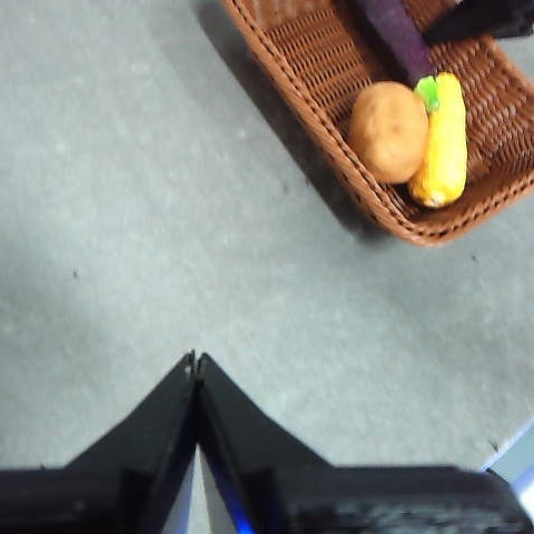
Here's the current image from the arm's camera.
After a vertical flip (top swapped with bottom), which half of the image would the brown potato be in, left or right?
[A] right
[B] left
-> A
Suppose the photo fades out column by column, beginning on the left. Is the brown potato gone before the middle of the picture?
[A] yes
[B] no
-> B
